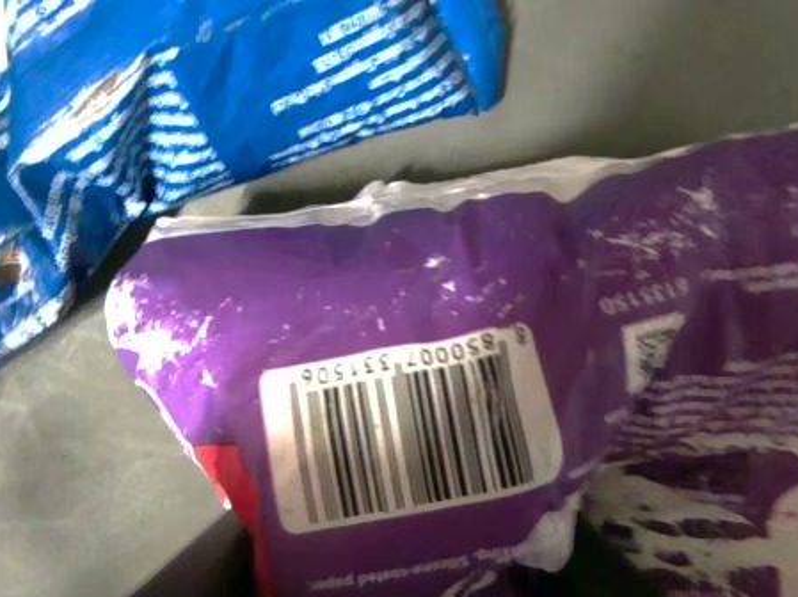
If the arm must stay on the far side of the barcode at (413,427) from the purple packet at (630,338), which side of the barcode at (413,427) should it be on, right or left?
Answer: Left.
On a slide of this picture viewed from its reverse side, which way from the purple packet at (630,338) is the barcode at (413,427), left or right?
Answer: Right.
